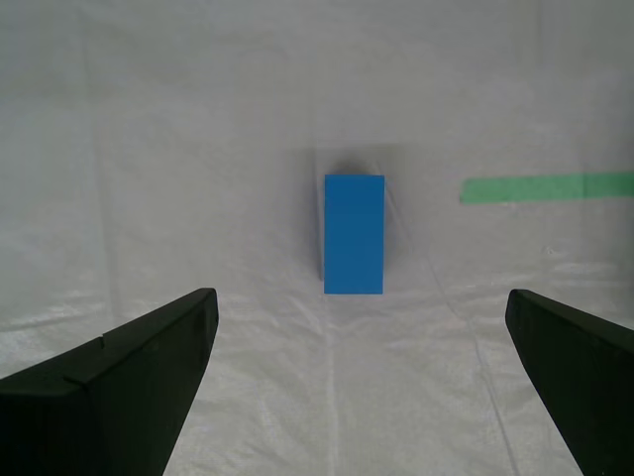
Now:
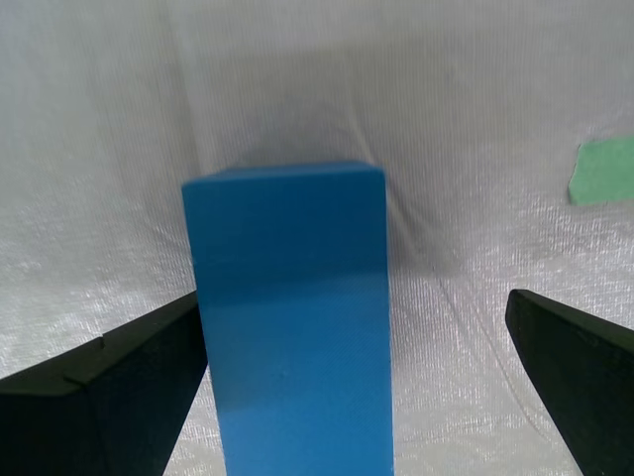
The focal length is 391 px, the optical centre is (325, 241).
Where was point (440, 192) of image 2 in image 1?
[407, 193]
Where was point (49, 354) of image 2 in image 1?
[239, 249]
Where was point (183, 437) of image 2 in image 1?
[289, 295]
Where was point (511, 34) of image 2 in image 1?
[435, 137]
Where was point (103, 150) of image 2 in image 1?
[280, 166]
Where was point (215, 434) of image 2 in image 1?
[303, 295]
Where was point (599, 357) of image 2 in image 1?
on the gripper
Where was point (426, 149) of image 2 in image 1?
[403, 176]
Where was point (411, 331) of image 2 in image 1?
[394, 252]
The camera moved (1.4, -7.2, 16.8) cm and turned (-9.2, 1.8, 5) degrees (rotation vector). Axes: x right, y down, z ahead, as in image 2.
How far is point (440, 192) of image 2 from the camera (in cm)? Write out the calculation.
Match in image 1: (407, 193)
Lens distortion: small
Corrected for the turn = (407, 193) rotated by (9.2, -1.8, -5) degrees = (389, 121)
Disparity in y = 121 − 192 = -71 px
Pixels from centre = 121 − 241 = -120 px
Depth = (focal length × move down − pixels from centre × move ahead) / disparity = (391 × (-7.2) − (-120) × 16.8) / (-71) = (-2815.2 − (-2016)) / (-71) = -799.2 / (-71) = 11.3 cm
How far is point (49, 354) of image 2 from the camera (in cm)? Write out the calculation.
Match in image 1: (239, 249)
Lens distortion: small
Corrected for the turn = (239, 249) rotated by (9.2, -1.8, -5) degrees = (224, 194)
Disparity in x = 224 − 49 = 175 px
Pixels from centre = 224 − 325 = -101 px
Depth = (focal length × move right − pixels from centre × move ahead) / disparity = (391 × 1.4 − (-101) × 16.8) / 175 = (547.4 − (-1696.8)) / 175 = 2244.2 / 175 = 12.8 cm
